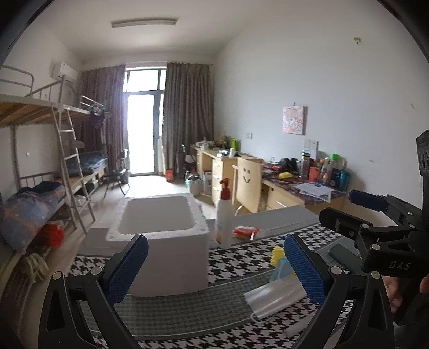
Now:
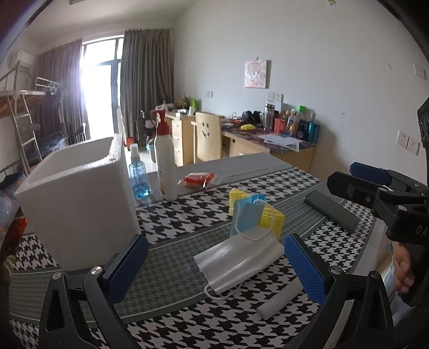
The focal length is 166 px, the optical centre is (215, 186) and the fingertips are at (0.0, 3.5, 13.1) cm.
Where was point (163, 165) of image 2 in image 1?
[223, 222]
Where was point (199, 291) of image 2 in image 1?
[246, 317]
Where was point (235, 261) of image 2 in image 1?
[273, 299]
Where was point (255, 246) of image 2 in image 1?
[288, 289]
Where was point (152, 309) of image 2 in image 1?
[211, 327]
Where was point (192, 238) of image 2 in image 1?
[242, 280]
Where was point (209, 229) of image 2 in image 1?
[255, 275]
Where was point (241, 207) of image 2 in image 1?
[282, 263]
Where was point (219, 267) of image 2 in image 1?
[262, 302]
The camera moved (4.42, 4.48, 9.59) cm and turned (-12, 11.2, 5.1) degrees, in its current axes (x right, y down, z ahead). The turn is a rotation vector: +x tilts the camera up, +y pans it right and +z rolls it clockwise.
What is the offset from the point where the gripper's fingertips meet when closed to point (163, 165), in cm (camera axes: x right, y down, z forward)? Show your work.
In image 1: (223, 222)
Lens distortion: too large to triangulate
Depth ≈ 29.5 cm
Right of the camera ≈ -9.7 cm
Down from the camera ≈ -4.0 cm
Offset = (right, down, depth) - fingertips = (-9.7, -4.0, 29.5) - (0.0, 3.5, 13.1) = (-9.7, -7.5, 16.4) cm
Between the fingers? no
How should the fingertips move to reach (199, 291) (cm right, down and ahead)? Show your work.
In image 1: (246, 317)
Lens distortion: too large to triangulate
Depth ≈ 17.4 cm
Right of the camera ≈ -2.0 cm
Down from the camera ≈ 12.9 cm
Offset = (right, down, depth) - fingertips = (-2.0, 12.9, 17.4) - (0.0, 3.5, 13.1) = (-2.0, 9.4, 4.3) cm
Between the fingers? no
